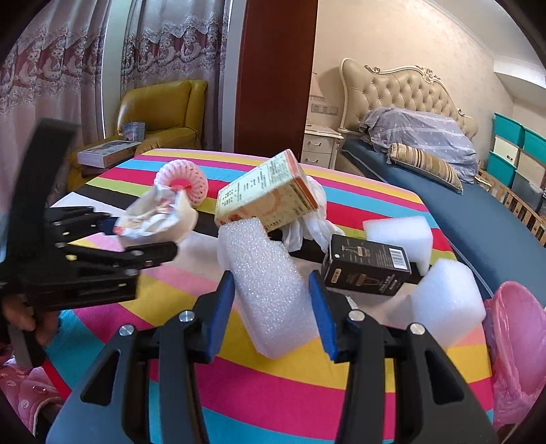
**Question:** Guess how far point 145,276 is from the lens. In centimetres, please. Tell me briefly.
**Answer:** Depth: 18.8 cm.

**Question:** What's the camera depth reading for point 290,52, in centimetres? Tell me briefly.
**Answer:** About 57.6 cm from the camera.

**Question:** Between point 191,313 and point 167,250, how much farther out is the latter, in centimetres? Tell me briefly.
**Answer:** It's 8.0 cm deeper.

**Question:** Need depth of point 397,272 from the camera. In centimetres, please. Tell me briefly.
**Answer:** 16.9 cm.

